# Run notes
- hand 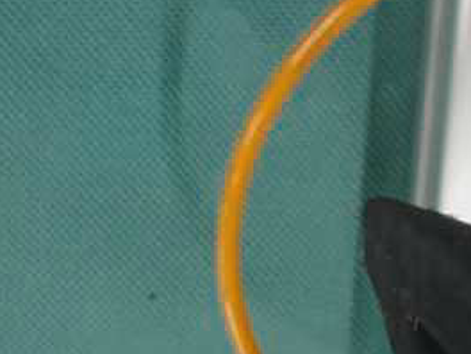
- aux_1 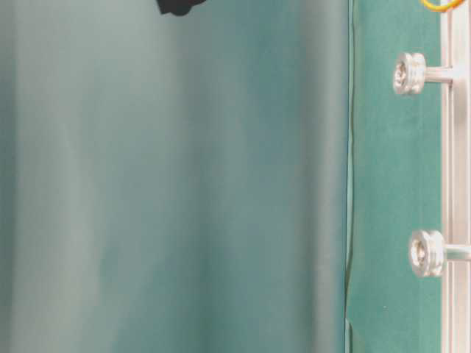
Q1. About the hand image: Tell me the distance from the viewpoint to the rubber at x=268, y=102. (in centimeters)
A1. Its depth is about 21.3 centimetres.

